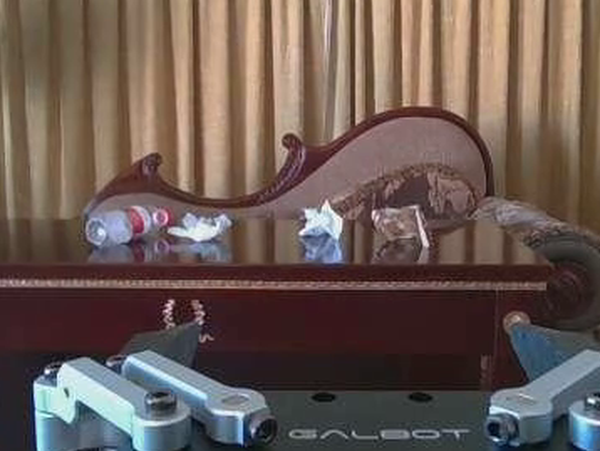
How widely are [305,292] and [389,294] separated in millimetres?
134

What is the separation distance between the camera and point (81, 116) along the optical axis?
3.22 m

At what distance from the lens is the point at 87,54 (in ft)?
10.38

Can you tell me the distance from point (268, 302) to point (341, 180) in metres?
1.57

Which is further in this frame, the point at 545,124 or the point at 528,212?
the point at 545,124

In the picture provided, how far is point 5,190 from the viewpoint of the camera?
3.27 metres

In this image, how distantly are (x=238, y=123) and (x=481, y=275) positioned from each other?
2.31 m

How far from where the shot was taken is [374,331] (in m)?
1.06

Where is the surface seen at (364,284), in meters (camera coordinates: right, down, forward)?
(0.104, 0.093, 1.053)

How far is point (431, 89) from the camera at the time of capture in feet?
10.30

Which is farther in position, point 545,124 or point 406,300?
point 545,124

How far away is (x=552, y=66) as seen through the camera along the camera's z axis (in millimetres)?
3111

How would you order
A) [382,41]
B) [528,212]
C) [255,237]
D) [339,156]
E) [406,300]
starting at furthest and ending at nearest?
1. [382,41]
2. [339,156]
3. [528,212]
4. [255,237]
5. [406,300]

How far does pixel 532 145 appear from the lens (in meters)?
3.15

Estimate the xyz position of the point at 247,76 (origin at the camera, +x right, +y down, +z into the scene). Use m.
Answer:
(-0.252, -0.720, 3.131)

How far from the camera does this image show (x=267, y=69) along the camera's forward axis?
313.9cm

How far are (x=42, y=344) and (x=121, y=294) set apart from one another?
0.15 metres

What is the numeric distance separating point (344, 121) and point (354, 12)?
525 mm

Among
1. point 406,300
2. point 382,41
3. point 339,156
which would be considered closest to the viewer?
point 406,300

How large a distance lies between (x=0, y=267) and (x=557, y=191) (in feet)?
8.94

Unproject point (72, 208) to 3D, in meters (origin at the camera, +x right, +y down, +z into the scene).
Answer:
(-1.112, -0.085, 3.257)

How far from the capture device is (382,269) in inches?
41.40

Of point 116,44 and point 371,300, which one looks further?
point 116,44
